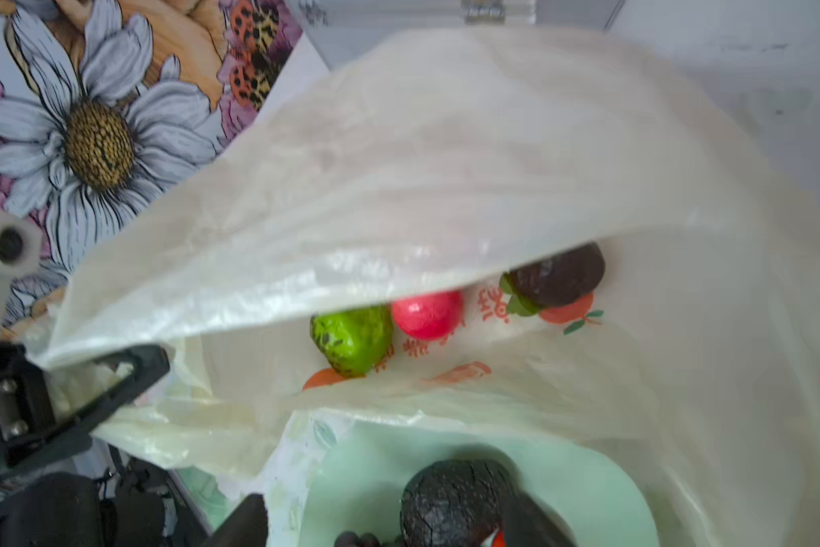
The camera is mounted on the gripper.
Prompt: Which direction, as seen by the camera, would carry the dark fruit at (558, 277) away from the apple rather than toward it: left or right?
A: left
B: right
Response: B

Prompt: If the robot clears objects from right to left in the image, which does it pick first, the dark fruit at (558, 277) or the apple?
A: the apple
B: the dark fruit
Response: B

